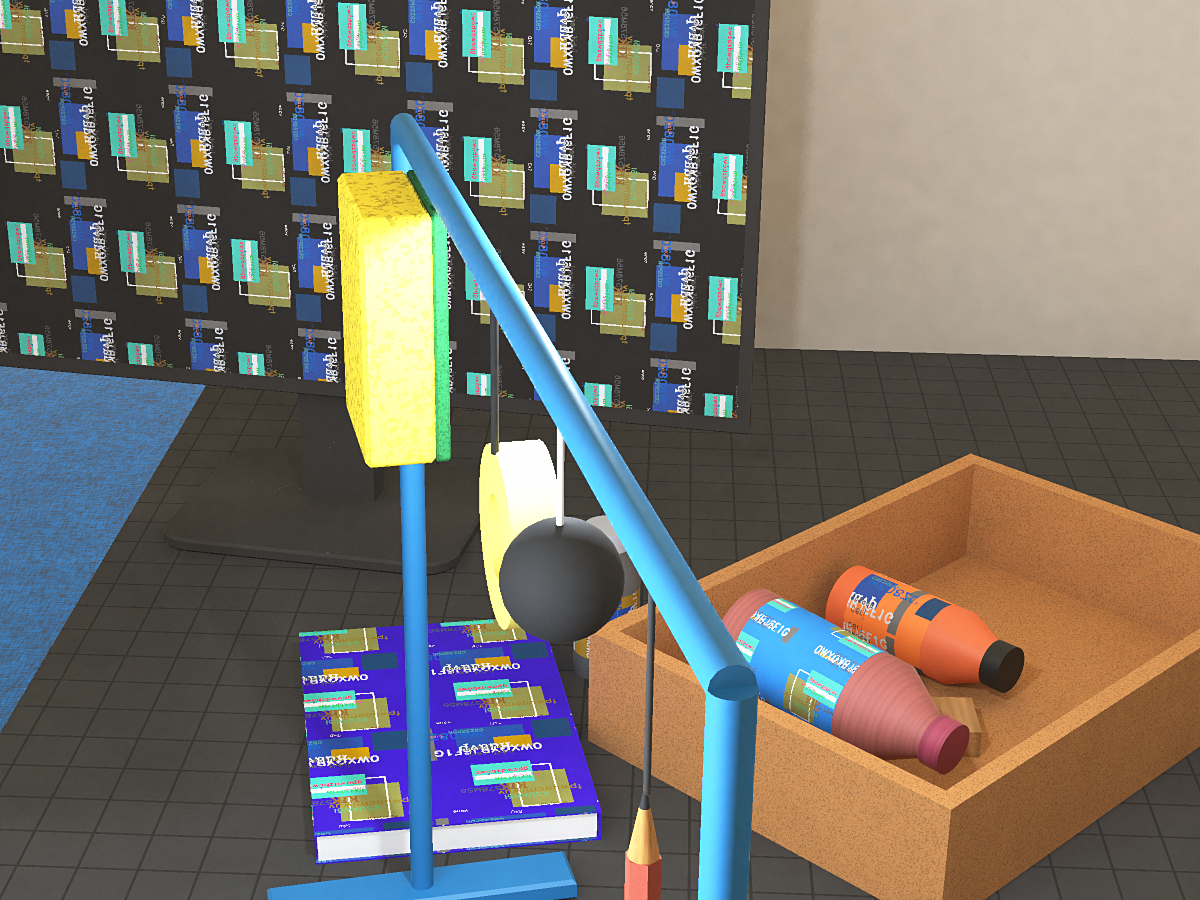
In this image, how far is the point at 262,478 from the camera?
1.550 metres

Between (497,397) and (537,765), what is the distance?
0.478 metres

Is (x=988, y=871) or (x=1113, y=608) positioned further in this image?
(x=1113, y=608)

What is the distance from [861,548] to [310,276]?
1.410 ft

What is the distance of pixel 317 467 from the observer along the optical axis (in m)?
1.512

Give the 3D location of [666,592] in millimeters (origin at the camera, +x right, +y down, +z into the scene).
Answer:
(16, 35, 495)

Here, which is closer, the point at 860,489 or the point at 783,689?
the point at 783,689

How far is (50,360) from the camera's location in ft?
4.956

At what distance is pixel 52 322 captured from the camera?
1497 millimetres

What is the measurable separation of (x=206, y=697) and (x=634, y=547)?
31.63 inches

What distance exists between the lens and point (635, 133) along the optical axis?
1.353 m

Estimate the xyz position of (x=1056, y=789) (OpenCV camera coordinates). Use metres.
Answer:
(0.248, 0.185, 1.113)

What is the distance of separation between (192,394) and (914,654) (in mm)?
2681

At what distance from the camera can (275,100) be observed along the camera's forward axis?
1.395 metres

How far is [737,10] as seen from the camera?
1.308 meters

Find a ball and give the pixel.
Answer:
(561, 579)

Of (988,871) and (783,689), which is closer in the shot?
(988,871)

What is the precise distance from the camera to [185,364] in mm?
1489
